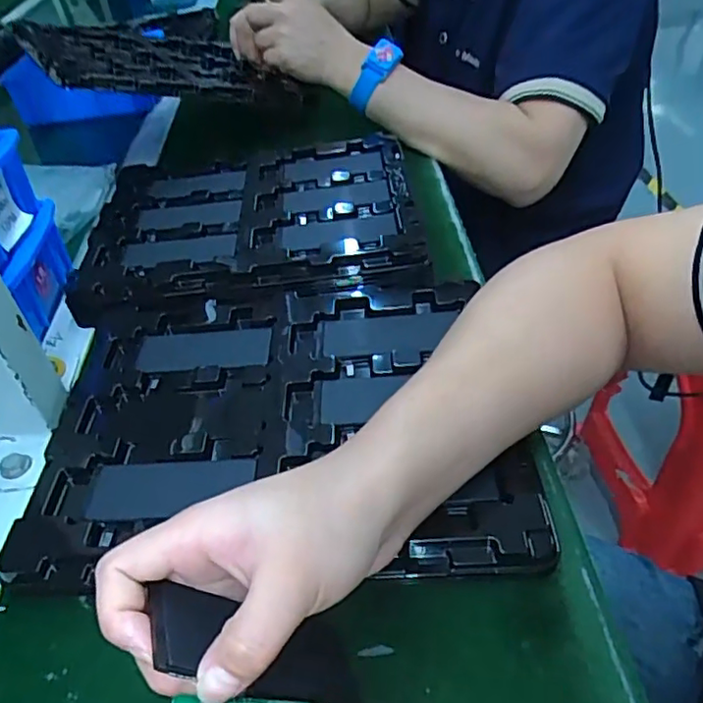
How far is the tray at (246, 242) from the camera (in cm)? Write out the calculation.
Edge pixels: (68, 278), (422, 228)
True size: about 30.8 cm
Apparent size = sqrt((422 - 68)^2 + (278 - 228)^2) = 358 px
Focal length: about 600 px
Distance = focal length * true size / apparent size = 600 * 30.8 / 358 = 51.6 cm
